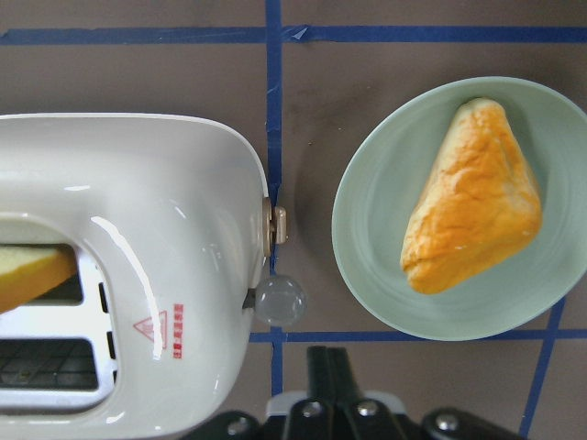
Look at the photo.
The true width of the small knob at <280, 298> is 2.2 cm.
